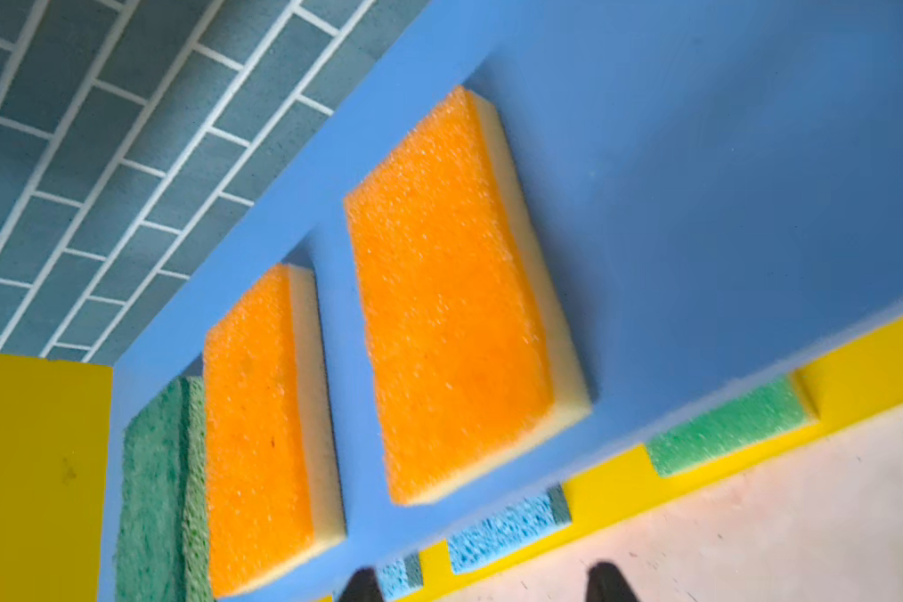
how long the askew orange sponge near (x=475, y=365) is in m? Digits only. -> 0.115
